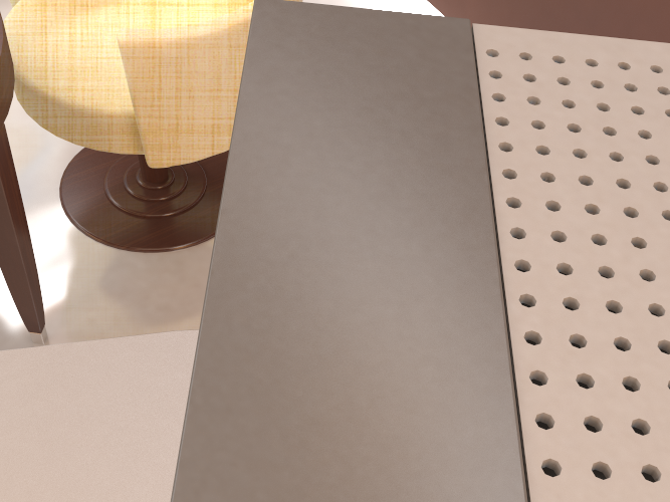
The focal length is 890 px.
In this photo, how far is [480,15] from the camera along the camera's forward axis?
2693 mm

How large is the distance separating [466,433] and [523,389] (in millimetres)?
24

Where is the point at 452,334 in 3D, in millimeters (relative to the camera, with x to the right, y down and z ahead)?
(33, 24, 249)

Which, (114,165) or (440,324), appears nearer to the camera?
(440,324)

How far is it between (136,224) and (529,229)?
2050 millimetres

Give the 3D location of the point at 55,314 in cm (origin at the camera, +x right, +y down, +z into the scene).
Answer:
(-63, 15, 205)

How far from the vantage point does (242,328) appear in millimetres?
245

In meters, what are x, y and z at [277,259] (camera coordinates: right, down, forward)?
(-0.02, 0.00, 0.26)

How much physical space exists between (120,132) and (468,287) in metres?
1.70

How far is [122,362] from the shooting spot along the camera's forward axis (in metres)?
0.64

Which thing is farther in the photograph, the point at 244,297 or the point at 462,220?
the point at 462,220

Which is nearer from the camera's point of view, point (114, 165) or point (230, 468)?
point (230, 468)

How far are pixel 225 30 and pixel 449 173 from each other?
1.48 metres

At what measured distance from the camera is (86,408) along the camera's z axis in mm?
617

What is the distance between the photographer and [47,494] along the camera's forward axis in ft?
1.87

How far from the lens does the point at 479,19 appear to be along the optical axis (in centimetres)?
270

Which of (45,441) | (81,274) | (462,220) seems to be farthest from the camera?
(81,274)

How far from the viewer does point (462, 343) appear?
25cm

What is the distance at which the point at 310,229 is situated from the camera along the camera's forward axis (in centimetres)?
27

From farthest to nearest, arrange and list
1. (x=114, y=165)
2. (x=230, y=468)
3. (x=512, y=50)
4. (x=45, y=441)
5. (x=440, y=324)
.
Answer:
(x=114, y=165)
(x=45, y=441)
(x=512, y=50)
(x=440, y=324)
(x=230, y=468)

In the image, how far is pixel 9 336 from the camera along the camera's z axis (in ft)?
6.58

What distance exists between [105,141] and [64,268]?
0.41m

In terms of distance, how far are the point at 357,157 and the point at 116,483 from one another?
367 mm
